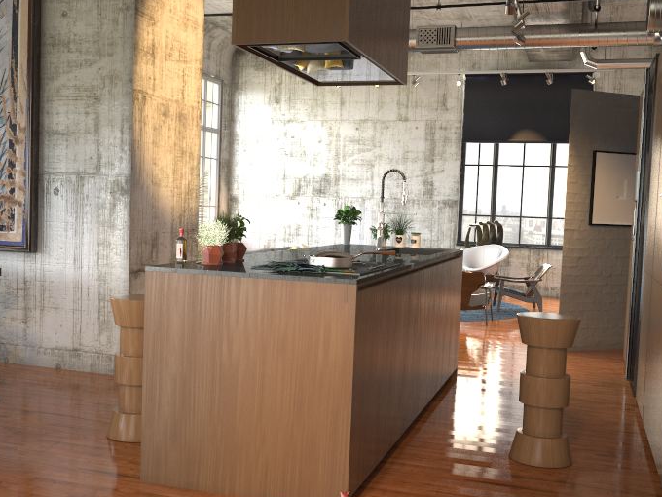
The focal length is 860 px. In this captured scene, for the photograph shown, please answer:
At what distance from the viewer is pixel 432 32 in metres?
13.9

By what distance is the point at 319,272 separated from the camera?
4.87 m

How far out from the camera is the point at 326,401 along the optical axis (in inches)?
182

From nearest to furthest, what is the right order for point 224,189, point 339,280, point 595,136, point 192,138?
1. point 339,280
2. point 192,138
3. point 595,136
4. point 224,189

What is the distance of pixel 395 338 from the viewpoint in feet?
18.5

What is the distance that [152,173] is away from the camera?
8.20 m

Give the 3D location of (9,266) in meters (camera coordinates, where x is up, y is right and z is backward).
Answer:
(-0.17, -3.13, -8.20)

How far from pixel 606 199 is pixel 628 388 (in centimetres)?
298

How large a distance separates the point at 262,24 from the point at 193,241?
15.6 feet

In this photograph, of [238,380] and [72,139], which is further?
[72,139]

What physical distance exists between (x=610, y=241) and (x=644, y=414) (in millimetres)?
4500

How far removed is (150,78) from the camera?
8074mm

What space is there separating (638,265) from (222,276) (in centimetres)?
488

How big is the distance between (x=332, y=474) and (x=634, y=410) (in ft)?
12.7

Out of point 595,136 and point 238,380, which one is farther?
point 595,136

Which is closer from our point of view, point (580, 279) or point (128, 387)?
point (128, 387)

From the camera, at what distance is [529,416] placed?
228 inches

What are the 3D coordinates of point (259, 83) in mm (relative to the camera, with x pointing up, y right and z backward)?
(3674, -1600, -19243)

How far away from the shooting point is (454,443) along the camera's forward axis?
6.14 metres

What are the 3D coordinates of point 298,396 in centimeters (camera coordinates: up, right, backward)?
(-80, -18, -466)

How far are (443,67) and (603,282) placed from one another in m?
8.48

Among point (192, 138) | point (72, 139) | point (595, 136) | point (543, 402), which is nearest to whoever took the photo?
point (543, 402)

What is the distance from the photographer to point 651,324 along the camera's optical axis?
6552 millimetres
